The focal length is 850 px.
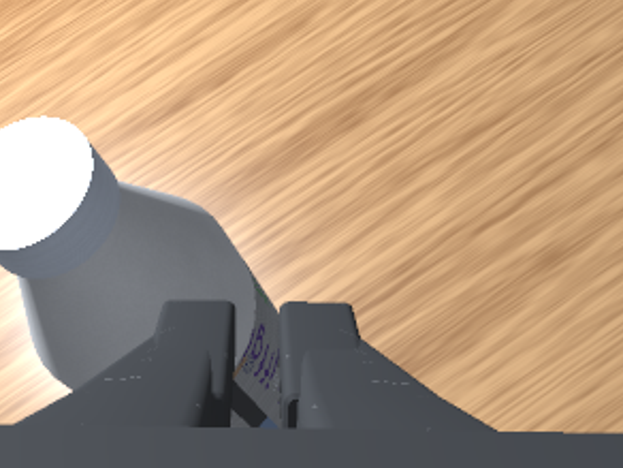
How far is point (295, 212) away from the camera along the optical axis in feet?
1.150

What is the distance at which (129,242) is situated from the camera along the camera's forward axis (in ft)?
0.578

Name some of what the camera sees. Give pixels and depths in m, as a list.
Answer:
- bottle (107, 259): 0.173 m

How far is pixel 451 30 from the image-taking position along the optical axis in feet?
1.233

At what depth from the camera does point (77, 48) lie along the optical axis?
0.423 m

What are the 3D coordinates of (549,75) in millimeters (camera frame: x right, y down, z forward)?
(97, -64, 354)

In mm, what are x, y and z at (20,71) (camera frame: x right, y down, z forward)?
(-148, -82, 424)

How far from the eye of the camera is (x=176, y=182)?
371mm

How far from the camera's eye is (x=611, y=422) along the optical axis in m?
0.287

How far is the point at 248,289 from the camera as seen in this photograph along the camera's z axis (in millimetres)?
213

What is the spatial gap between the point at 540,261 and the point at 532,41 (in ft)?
0.335

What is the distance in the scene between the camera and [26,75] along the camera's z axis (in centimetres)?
42.2
